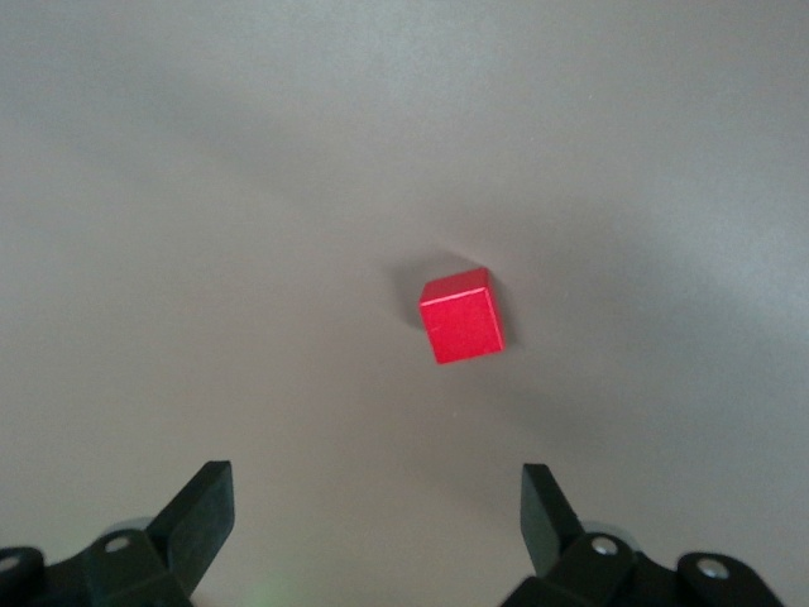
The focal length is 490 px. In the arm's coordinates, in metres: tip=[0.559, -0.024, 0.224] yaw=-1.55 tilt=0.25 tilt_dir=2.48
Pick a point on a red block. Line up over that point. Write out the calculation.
Red block: at (456, 304)
Spot straight below the gripper: (434, 327)
Offset right in the picture ≈ 0.015 m
Offset up in the picture ≈ 0.017 m
Picture right, in the arm's axes = (cos(yaw), sin(yaw)) = (cos(-1.55), sin(-1.55)) = (0.021, -1.000)
Picture up, in the arm's axes = (-sin(yaw), cos(yaw)) = (1.000, 0.021)
Move = offset right * picture right + offset up * picture up = 0.015 * (0.021, -1.000) + 0.017 * (1.000, 0.021) = (0.017, -0.015) m
New position = tip + move = (0.559, -0.024) + (0.017, -0.015) = (0.576, -0.039) m
Distance to move = sqrt(0.017^2 + (-0.015)^2) = 0.023 m
Lined up before the move (within 0.02 m)? 0.023 >= 0.02, so no
